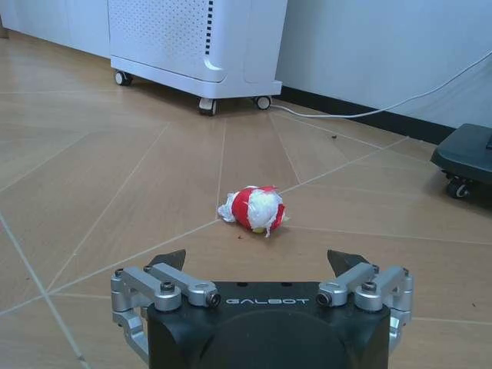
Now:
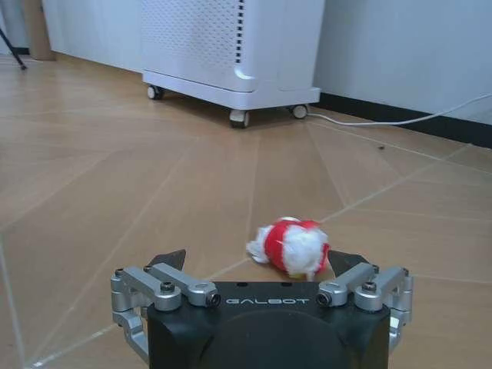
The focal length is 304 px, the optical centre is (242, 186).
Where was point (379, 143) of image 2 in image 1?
[332, 133]
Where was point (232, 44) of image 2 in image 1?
[202, 37]
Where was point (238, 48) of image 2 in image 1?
[208, 41]
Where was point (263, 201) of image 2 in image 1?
[230, 177]
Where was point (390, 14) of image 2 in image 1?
[345, 17]
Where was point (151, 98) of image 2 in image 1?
[119, 83]
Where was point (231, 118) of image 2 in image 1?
[200, 105]
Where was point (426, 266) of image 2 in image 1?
[359, 225]
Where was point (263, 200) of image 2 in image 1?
[230, 176]
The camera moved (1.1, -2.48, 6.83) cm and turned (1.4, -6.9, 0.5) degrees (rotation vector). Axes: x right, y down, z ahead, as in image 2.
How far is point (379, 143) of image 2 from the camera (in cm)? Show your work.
Match in image 1: (332, 133)
Lens distortion: small
With the camera's turn undone = (332, 133) rotated by (-1.4, 6.9, -0.5) degrees = (373, 137)
Parallax in x = 373 − 379 = -6 px, too small to triangulate
Depth ≈ 78.6 cm
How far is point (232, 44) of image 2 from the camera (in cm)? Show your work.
Match in image 1: (202, 37)
Lens distortion: small
With the camera's turn undone = (202, 37) rotated by (-1.4, 6.9, -0.5) degrees = (238, 48)
Parallax in x = 238 − 232 = 6 px, too small to triangulate
Depth ≈ 71.7 cm
